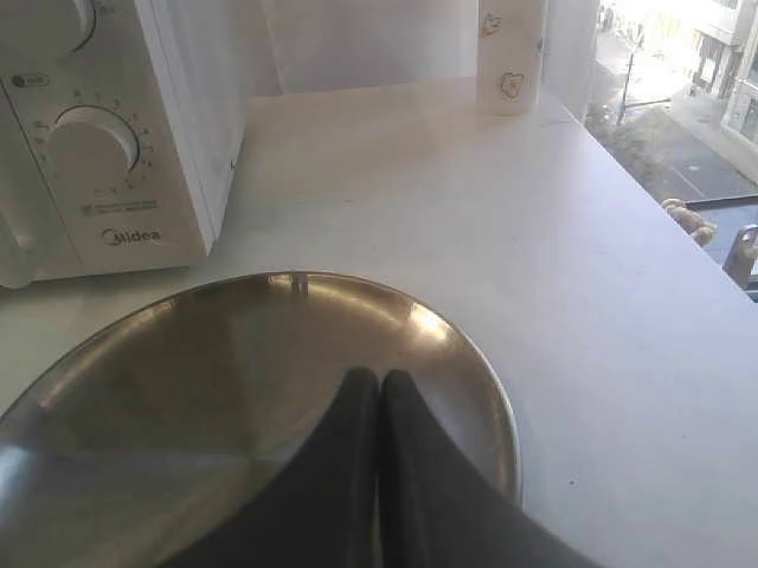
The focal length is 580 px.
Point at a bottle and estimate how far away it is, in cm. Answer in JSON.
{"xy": [513, 53], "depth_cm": 57.5}
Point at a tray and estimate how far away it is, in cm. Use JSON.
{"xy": [132, 402], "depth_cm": 31.0}
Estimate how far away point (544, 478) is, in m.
0.266
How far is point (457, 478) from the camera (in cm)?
7.9
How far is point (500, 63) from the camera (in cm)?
58.2
